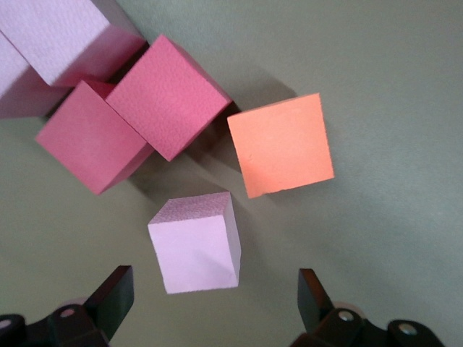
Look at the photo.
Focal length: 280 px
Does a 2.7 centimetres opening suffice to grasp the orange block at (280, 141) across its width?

No.

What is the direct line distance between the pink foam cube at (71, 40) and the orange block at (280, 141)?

Roughly 14.9 centimetres.

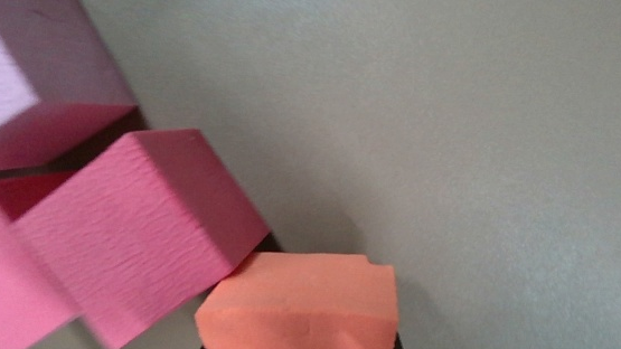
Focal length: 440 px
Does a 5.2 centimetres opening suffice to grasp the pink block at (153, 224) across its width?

No.

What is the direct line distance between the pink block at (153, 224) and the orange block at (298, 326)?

Roughly 6.5 centimetres.

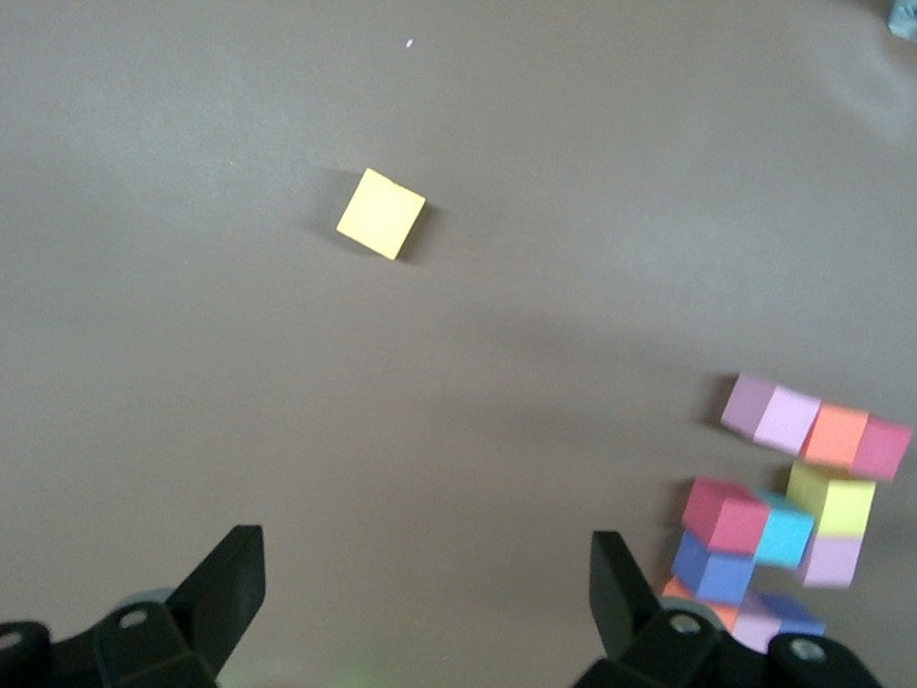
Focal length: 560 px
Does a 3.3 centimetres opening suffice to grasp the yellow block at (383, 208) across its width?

No.

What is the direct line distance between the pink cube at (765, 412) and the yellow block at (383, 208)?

Roughly 44.8 centimetres.

